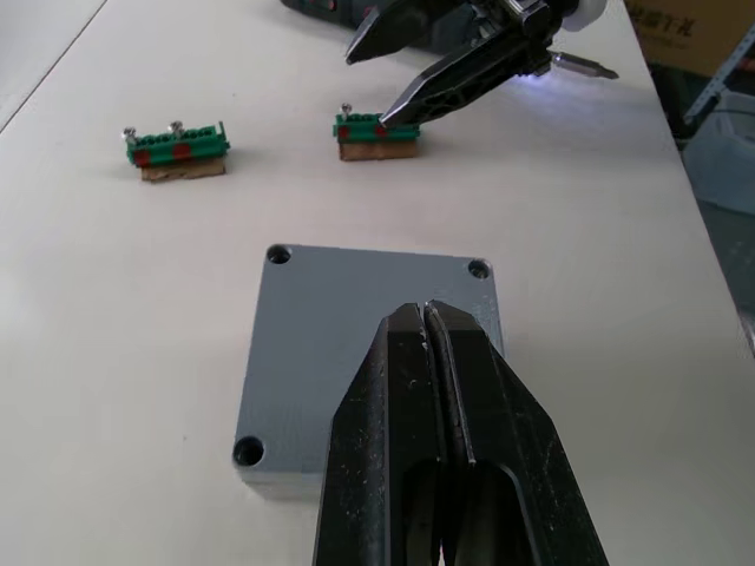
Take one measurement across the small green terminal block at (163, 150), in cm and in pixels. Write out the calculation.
Physical span ≈ 4.9 cm
Edges: (128, 154), (229, 145)
Span in the image = √((229 − 128)² + (154 − 145)²) = 101 px
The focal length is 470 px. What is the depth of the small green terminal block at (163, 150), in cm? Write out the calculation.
Depth = focal length × physical span / span in the image = 470 × 4.9 / 101 = 22.8 cm
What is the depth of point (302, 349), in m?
0.135
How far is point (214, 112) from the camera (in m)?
0.269
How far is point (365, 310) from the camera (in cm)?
14.3
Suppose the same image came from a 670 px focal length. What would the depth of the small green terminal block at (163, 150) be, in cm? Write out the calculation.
Depth = focal length × physical span / span in the image = 670 × 4.9 / 101 = 32.5 cm
